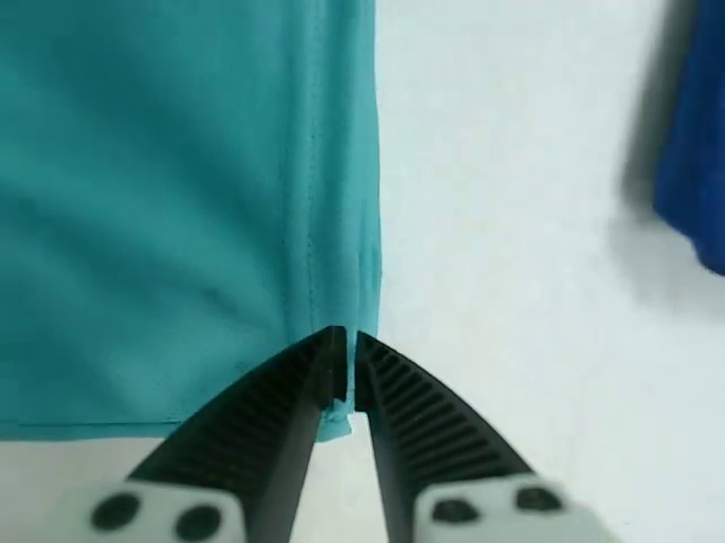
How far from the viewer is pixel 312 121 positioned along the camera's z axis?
0.142 m

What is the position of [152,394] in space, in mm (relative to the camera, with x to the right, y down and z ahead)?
(-72, 40, 167)

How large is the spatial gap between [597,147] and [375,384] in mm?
97

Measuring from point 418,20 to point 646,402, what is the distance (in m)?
0.138

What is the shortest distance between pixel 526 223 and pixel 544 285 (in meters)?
0.021

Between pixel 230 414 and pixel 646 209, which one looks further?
pixel 646 209

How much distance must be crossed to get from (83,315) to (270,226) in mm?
67

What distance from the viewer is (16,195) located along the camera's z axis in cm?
14.8

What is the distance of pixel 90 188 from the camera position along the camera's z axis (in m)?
0.148

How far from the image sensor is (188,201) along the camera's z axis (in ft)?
0.490

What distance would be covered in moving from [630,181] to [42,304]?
18.2cm

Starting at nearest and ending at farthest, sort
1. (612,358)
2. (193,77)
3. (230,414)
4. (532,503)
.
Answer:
(532,503) < (230,414) < (193,77) < (612,358)

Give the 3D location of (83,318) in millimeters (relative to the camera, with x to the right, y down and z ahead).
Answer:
(-91, 15, 161)

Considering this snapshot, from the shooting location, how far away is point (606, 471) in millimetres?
172

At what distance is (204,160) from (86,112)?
0.035 m

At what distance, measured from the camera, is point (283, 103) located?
14.1cm

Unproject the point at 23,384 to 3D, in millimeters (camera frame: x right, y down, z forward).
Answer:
(-115, 37, 168)

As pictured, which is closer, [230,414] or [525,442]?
[230,414]

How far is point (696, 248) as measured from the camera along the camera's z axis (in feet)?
0.457

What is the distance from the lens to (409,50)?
14.5 cm

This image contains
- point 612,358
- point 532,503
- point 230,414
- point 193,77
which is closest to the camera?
point 532,503

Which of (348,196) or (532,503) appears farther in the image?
(348,196)

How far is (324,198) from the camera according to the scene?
14.6 cm
